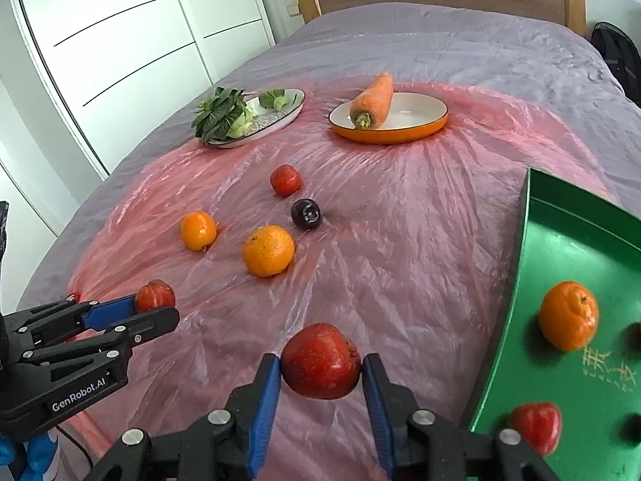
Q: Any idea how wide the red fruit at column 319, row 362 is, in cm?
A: 3.3cm
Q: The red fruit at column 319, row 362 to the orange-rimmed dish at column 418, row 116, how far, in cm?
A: 38.4cm
